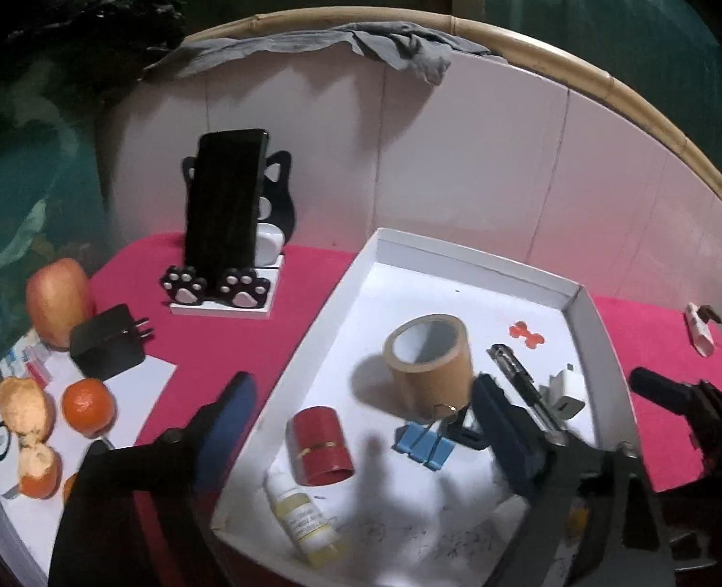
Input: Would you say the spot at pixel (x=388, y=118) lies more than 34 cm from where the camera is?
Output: no
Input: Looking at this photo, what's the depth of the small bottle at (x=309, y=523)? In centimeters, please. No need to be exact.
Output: 11 cm
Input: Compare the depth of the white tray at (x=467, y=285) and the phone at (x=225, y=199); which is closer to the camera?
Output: the phone
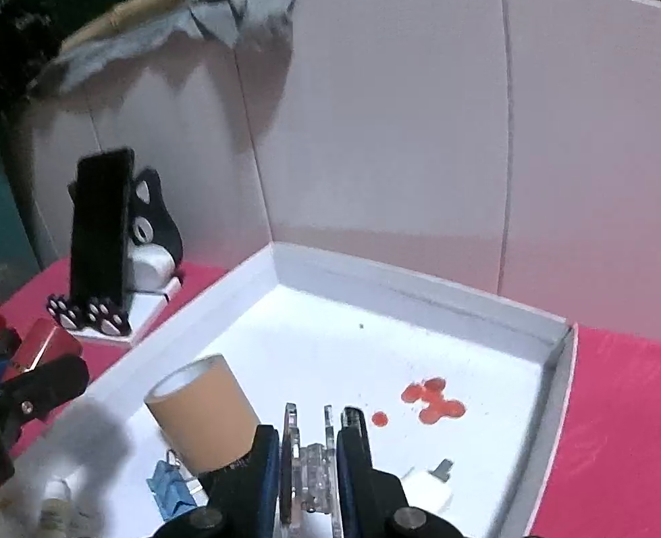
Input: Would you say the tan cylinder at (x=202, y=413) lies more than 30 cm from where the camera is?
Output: no
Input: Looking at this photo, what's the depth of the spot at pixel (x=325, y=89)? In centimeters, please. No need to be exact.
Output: 28 cm
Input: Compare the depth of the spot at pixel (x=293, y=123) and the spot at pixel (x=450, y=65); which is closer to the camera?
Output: the spot at pixel (x=450, y=65)
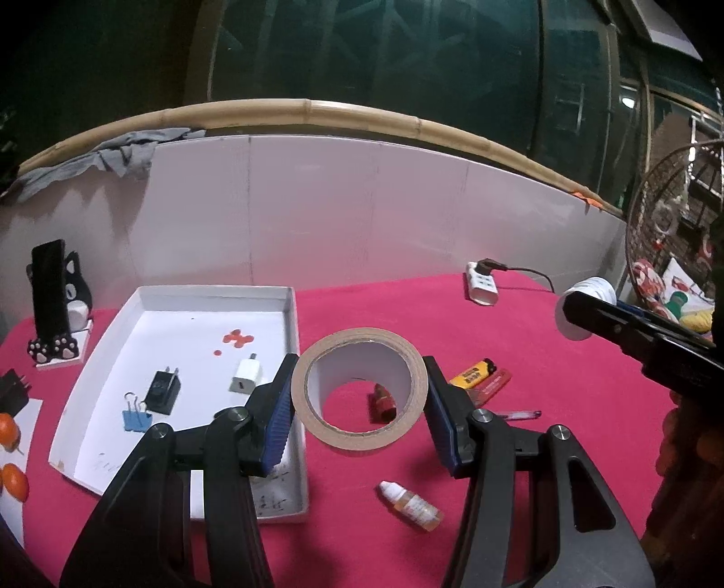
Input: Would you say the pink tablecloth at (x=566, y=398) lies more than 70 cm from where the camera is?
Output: no
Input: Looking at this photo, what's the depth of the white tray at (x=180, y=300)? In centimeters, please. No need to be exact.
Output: 36 cm
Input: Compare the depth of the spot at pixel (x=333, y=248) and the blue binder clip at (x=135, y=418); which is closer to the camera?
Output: the blue binder clip at (x=135, y=418)
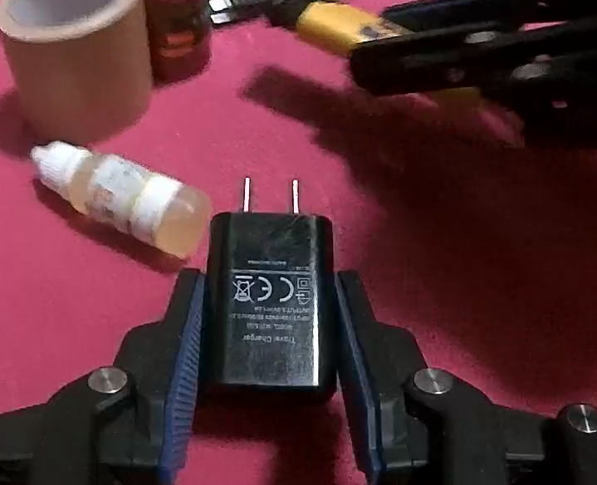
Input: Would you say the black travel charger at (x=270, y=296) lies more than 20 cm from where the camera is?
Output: no
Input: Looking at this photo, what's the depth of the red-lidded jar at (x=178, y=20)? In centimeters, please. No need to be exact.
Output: 17 cm
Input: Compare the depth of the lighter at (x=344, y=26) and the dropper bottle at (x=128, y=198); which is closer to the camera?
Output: the dropper bottle
